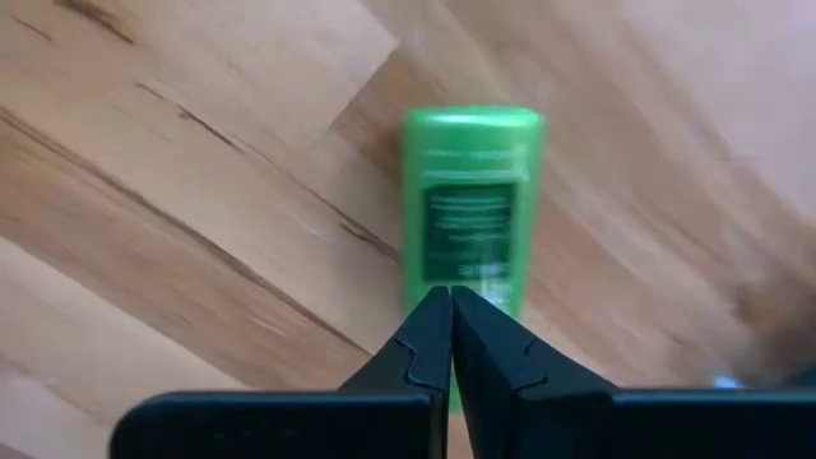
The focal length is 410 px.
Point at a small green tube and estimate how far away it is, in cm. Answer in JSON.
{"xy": [472, 205], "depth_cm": 11.7}
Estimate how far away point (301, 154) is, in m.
0.129
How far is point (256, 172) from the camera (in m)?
0.130
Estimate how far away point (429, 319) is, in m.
0.081
